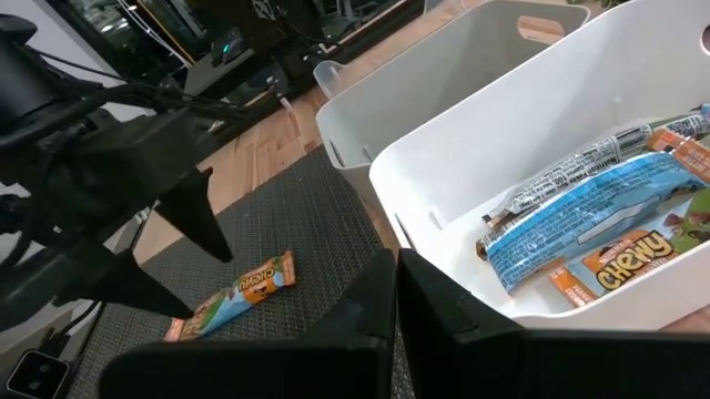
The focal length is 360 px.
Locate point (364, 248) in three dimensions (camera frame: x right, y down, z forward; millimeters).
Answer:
(4, 40, 304)

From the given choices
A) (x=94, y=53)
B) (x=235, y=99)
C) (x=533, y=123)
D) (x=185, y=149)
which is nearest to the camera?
(x=185, y=149)

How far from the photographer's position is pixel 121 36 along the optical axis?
3.28 metres

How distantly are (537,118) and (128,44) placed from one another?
13.403 feet

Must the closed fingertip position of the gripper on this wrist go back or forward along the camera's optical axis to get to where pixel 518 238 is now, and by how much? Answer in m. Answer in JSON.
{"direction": "forward", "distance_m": 0.096}

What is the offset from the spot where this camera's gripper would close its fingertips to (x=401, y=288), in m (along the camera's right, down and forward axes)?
(-0.001, 0.003, -0.022)

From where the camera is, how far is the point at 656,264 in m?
0.17

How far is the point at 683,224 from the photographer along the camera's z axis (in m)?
0.17

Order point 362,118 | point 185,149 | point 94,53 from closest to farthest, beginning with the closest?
point 185,149
point 362,118
point 94,53

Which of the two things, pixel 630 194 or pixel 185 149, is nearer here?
pixel 630 194

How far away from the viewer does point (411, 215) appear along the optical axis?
225mm

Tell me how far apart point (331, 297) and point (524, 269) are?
0.478 ft

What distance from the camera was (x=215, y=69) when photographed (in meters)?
1.12

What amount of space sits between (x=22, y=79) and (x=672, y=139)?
14.21 inches

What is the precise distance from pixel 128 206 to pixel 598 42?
307 mm

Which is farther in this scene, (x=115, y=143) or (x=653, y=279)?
(x=115, y=143)

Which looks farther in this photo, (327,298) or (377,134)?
(377,134)

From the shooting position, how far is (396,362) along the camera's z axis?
21.9 cm

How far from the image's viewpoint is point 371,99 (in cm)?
35.2

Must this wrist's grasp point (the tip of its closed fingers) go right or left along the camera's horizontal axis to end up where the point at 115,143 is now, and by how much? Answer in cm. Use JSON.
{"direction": "left", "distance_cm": 14.0}

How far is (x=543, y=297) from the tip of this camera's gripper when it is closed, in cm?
12.7

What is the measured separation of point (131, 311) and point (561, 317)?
1.516ft

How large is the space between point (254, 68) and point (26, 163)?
0.91m

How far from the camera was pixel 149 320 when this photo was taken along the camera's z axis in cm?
39.1

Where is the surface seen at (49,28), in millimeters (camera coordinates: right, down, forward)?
(-2458, -1374, 2820)

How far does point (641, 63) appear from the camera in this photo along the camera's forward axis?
0.23 metres

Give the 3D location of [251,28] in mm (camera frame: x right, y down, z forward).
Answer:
(-178, -284, 584)
